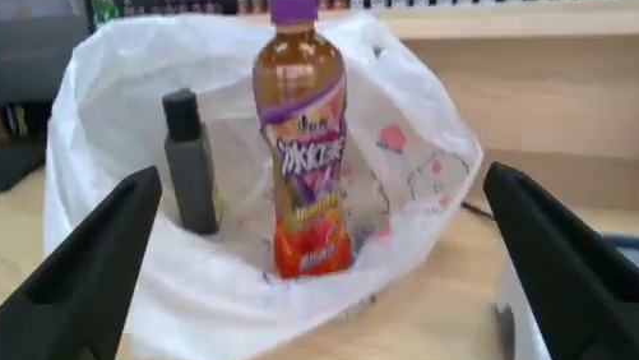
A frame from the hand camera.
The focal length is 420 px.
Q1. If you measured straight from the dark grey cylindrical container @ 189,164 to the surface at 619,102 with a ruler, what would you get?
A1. Around 0.454 metres

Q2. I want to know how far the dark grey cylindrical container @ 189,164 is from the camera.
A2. Around 0.329 metres

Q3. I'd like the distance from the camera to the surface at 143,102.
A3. Around 0.318 metres

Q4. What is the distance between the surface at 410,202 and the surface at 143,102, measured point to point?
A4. Around 0.239 metres

